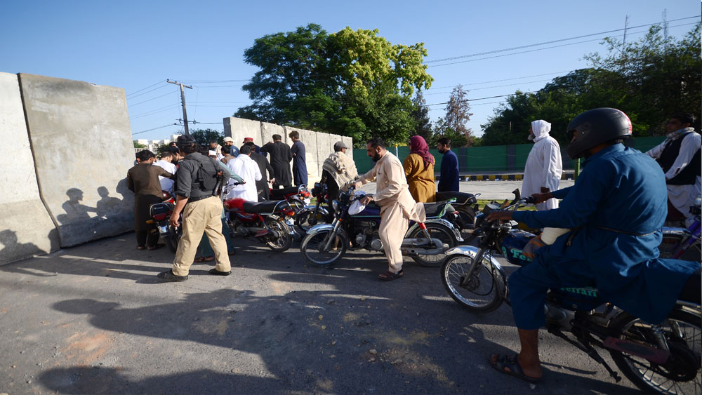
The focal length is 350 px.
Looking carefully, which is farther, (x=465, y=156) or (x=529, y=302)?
(x=465, y=156)

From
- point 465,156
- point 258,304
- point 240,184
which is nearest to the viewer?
point 258,304

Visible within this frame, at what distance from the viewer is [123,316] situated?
363cm

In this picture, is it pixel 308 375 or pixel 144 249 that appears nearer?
pixel 308 375

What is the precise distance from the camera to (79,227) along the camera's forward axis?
6.59 metres

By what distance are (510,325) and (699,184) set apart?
3.70m

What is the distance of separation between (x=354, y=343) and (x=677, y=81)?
2666 cm

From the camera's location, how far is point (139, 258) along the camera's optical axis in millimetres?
5770

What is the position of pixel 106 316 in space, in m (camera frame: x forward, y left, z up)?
(3.65, 2.57, -1.25)

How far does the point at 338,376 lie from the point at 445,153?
16.8 feet

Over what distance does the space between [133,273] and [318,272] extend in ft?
8.76

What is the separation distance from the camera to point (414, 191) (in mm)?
5941

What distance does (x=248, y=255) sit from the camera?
18.7 feet

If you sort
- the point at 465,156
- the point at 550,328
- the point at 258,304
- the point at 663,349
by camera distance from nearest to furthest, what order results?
the point at 663,349
the point at 550,328
the point at 258,304
the point at 465,156

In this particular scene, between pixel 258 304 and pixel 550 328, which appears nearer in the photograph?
pixel 550 328

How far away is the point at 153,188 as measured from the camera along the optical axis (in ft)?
20.5

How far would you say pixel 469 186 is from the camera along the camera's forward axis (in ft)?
47.8

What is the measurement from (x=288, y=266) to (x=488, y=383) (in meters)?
3.22

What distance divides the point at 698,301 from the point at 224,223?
5437mm

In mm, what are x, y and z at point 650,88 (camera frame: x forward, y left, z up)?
(21141, -18218, 6621)

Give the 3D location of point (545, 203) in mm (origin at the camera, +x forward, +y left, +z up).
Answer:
(5062, -2838, -82)

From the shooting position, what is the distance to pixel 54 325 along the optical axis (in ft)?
11.6

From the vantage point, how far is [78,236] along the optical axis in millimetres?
6562
